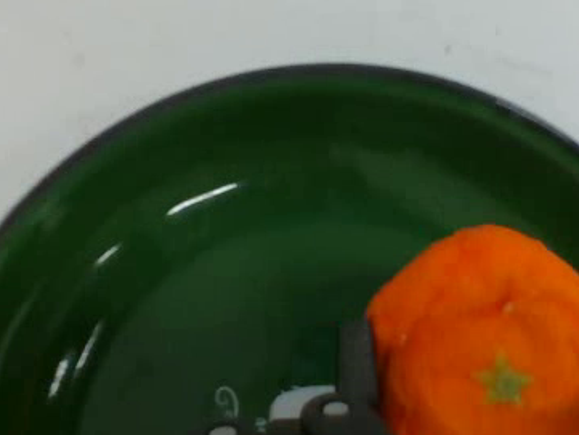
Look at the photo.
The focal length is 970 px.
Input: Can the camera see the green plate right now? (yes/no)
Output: Yes.
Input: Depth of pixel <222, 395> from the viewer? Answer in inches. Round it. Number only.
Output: 11
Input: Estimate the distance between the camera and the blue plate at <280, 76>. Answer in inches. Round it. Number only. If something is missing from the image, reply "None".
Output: None
